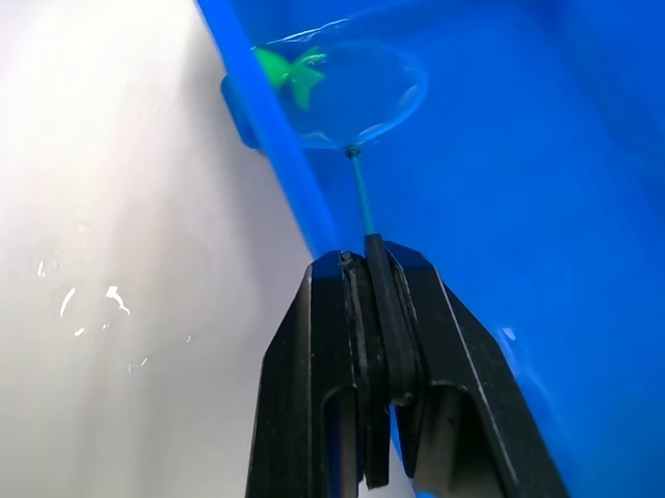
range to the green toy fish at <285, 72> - 18.9 cm
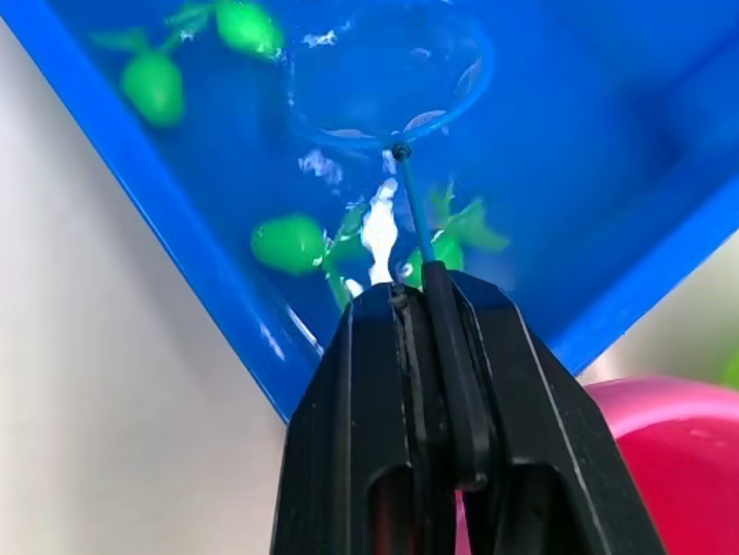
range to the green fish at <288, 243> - 17.2 cm
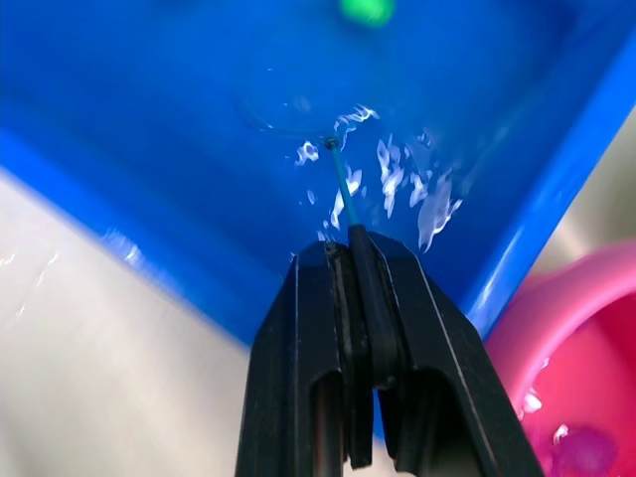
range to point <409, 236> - 15.1 cm
